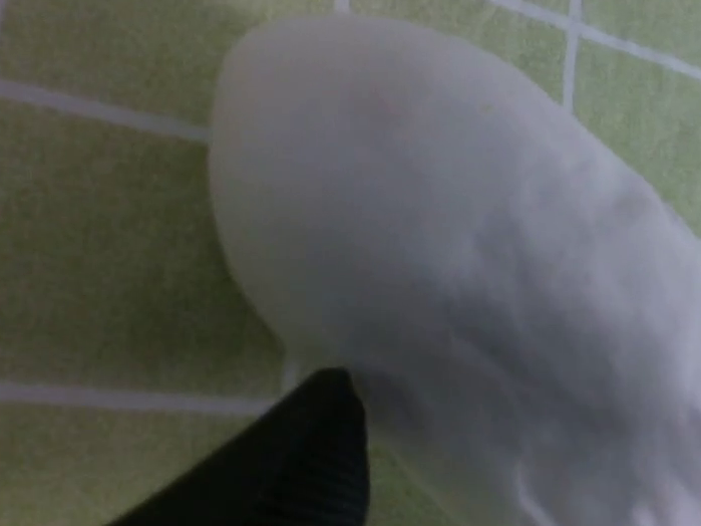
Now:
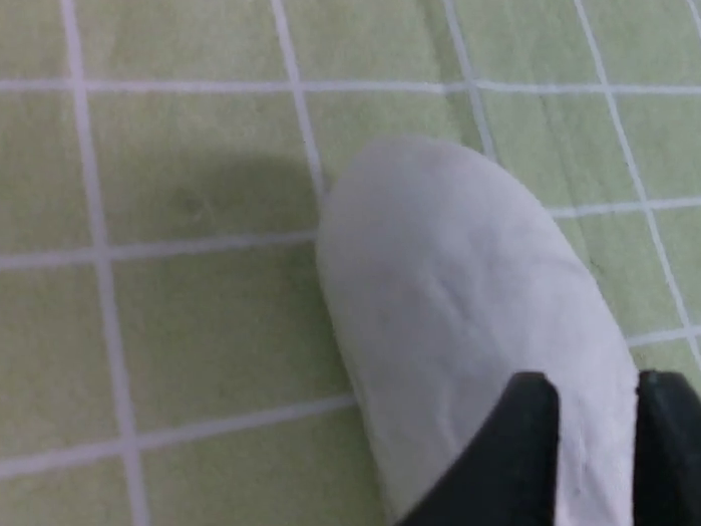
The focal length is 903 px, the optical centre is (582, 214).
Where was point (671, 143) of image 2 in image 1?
out of view
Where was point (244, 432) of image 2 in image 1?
hidden
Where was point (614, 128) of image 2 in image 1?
out of view
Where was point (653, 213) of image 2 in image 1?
out of view
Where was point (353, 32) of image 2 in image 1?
out of view
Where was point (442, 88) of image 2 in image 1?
out of view
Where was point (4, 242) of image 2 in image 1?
out of view
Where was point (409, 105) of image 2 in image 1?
out of view
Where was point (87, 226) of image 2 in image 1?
out of view
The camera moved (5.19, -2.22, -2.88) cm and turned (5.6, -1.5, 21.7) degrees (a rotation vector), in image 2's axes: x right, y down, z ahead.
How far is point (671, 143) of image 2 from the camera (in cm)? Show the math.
In image 1: out of view, so can't triangulate
Depth ≈ 28.0 cm
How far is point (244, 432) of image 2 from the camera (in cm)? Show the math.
In image 1: hidden, so can't triangulate
Depth ≈ 18.7 cm
